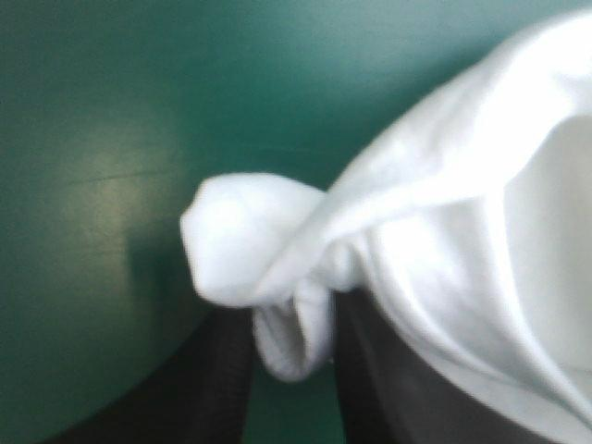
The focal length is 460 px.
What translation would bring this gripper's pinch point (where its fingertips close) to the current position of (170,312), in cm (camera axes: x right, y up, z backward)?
(-3.4, 0.2, -0.1)

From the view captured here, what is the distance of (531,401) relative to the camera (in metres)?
0.107

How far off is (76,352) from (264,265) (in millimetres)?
63

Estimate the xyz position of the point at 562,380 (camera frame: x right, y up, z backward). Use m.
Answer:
(0.059, -0.040, -0.102)

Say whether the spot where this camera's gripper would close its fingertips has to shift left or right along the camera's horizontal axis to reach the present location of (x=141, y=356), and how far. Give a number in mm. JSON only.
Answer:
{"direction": "left", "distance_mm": 42}

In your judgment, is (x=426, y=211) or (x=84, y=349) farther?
(x=84, y=349)

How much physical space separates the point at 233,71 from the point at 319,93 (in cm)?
2.0

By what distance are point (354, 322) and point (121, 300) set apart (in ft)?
0.205

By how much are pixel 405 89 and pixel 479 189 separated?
29mm

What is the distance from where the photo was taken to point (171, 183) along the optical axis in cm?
11.2

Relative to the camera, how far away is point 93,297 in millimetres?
120

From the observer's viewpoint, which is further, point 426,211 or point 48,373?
point 48,373

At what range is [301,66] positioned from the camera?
104 mm

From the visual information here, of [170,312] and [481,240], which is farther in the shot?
[170,312]

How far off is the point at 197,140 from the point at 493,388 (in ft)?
0.294

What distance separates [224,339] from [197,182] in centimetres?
4.0

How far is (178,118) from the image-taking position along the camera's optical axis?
10.8 cm

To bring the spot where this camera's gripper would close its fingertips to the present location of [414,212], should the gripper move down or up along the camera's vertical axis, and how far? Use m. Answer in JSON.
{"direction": "up", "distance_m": 0.029}

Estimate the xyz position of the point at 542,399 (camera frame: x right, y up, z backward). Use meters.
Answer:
(0.058, -0.046, -0.106)

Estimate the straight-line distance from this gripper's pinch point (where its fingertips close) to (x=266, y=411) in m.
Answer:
0.029

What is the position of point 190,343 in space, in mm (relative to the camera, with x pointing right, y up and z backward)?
(-19, -28, -88)

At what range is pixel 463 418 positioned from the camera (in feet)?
0.211

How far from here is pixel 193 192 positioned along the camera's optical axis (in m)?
0.113

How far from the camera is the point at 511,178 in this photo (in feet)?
0.325

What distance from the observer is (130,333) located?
0.122m
